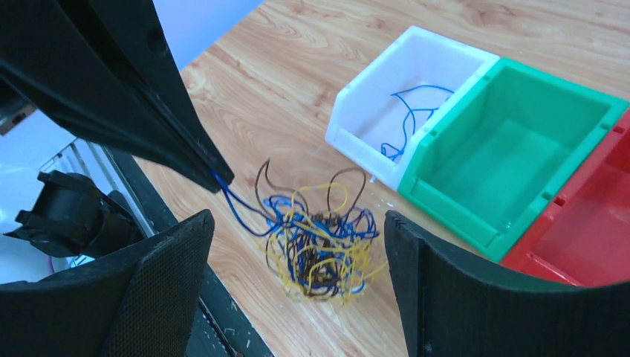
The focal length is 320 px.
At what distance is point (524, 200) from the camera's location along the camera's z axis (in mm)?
341

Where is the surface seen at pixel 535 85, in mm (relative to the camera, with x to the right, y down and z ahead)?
(232, -94, 329)

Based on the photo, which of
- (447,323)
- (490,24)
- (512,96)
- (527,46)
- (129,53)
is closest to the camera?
(447,323)

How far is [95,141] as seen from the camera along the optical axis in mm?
152

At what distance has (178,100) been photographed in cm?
13.0

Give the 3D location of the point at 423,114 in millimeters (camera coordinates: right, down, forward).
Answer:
(151, -83, 431)

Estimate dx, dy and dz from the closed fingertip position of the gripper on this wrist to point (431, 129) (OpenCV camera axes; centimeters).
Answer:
(12.8, -6.8, 17.9)

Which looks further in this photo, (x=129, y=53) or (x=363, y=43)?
(x=363, y=43)

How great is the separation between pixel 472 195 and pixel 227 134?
0.370 metres

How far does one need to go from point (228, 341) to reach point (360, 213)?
0.703 ft

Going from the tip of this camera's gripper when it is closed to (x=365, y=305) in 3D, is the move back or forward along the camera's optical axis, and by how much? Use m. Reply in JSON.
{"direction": "forward", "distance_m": 0.189}

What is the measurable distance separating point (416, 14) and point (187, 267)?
566mm

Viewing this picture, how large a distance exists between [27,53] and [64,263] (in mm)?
532

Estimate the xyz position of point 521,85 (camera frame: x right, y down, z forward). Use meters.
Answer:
(0.226, -0.099, 0.341)

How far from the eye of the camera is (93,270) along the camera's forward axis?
78 millimetres

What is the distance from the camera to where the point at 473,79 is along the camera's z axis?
344 millimetres

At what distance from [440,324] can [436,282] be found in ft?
0.035

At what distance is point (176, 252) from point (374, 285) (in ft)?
0.920

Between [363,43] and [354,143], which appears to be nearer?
[354,143]

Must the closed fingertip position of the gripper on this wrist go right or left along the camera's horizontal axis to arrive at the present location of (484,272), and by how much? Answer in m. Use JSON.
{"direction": "right", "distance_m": 0.047}

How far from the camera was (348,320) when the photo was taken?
1.102 feet

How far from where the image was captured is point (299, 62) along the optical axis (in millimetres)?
561

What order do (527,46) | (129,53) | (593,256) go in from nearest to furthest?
(129,53) < (593,256) < (527,46)

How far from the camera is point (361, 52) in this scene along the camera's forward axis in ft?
1.733

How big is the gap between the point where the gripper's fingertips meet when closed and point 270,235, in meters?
0.270

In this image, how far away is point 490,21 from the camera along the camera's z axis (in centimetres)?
48.2

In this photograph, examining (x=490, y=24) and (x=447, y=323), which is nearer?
(x=447, y=323)
